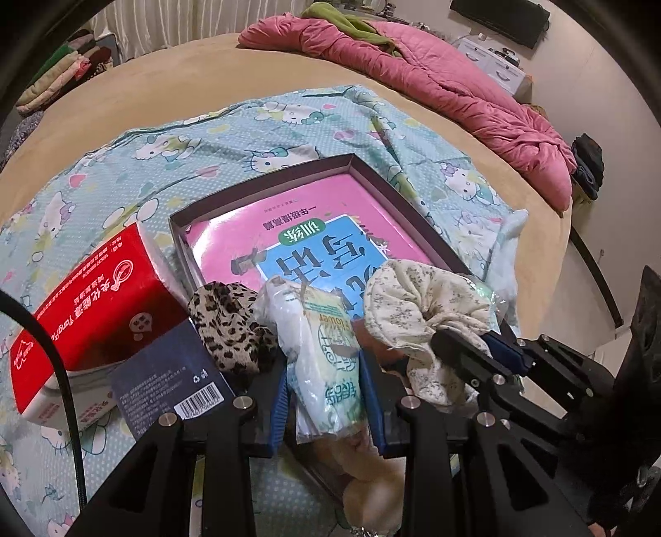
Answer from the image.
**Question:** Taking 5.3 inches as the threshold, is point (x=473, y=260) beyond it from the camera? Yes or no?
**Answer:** yes

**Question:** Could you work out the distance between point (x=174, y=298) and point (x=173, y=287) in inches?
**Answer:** 0.3 inches

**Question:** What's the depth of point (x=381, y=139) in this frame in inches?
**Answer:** 14.1 inches

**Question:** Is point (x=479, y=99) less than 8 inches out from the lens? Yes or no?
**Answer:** no

